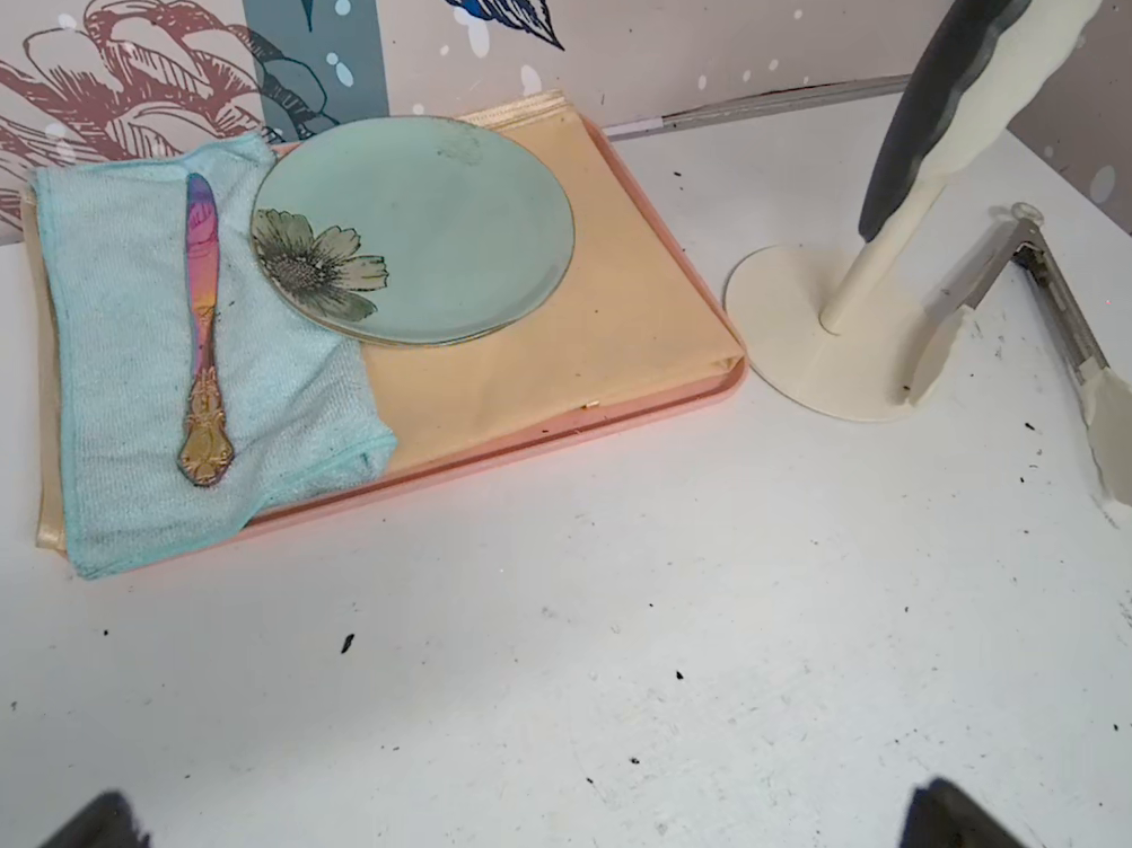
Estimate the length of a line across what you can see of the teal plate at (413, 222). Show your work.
Physical span ≈ 19.5 cm
Edge pixels: (252, 230), (572, 230)
Apparent span = 572 - 252 = 320 px
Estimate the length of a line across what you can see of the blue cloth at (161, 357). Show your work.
Physical span ≈ 14.0 cm
Edge pixels: (59, 374), (331, 330)
Apparent span = sqrt((331 - 59)^2 + (374 - 330)^2) = 276 px
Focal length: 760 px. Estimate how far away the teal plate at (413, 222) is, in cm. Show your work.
Depth = focal length * physical span / apparent span = 760 * 19.5 / 320 = 46.3 cm
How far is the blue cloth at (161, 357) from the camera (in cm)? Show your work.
Depth = focal length * physical span / apparent span = 760 * 14.0 / 276 = 38.6 cm
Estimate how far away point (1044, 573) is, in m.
0.40
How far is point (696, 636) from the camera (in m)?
0.36
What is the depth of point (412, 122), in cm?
53.1
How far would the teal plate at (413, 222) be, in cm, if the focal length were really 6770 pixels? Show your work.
Depth = focal length * physical span / apparent span = 6770 * 19.5 / 320 = 412.5 cm
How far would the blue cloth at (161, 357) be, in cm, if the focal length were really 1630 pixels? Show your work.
Depth = focal length * physical span / apparent span = 1630 * 14.0 / 276 = 82.7 cm
